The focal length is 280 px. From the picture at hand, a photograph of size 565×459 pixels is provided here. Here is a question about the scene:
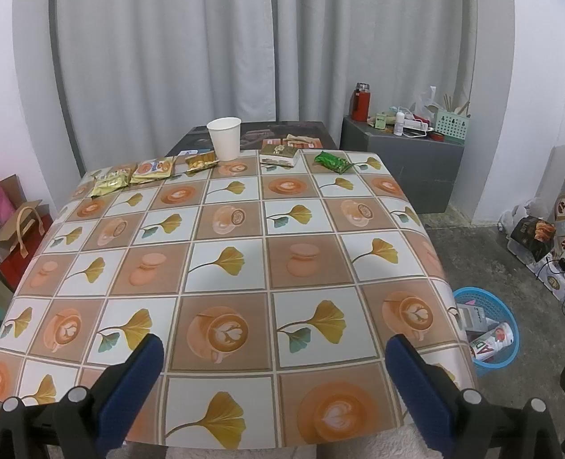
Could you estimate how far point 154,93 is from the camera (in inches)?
39.57

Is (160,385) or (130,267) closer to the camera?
(160,385)

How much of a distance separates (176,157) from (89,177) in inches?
10.00

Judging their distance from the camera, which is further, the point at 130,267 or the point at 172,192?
the point at 172,192

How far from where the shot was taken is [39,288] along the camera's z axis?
0.906 ft

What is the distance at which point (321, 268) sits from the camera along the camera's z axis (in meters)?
0.319

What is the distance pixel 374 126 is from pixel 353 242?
954mm

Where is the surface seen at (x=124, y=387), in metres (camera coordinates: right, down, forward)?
(-0.048, 0.047, 0.063)

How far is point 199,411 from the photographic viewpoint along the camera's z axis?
18.0cm

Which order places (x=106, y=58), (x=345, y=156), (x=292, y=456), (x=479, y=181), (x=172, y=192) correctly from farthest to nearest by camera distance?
(x=479, y=181)
(x=106, y=58)
(x=345, y=156)
(x=172, y=192)
(x=292, y=456)

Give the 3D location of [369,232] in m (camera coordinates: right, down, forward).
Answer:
(0.124, 0.003, 0.377)

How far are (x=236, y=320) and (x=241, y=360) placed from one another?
46 mm

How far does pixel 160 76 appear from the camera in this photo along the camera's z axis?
967 millimetres

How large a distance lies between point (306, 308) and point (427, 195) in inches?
47.20

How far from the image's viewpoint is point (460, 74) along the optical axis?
1108 millimetres

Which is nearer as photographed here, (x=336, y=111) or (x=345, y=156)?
(x=345, y=156)

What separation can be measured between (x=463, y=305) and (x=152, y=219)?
0.712 m

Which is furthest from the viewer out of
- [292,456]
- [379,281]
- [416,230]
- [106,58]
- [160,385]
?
[106,58]

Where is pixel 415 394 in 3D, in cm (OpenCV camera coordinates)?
(4.4, 5.2, 6.9)

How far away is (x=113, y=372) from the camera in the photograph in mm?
65

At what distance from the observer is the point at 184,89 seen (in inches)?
39.93

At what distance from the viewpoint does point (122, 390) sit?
61 mm

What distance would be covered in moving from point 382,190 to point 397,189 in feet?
0.139
